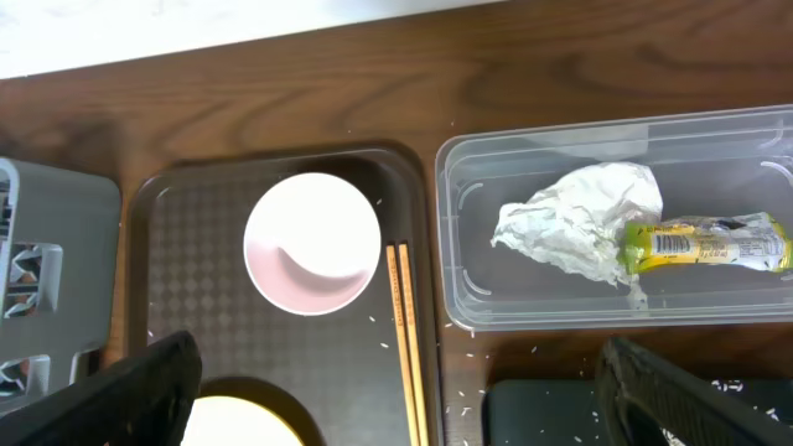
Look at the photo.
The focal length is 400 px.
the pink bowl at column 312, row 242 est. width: 11.8 centimetres
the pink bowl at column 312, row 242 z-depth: 38.0 centimetres
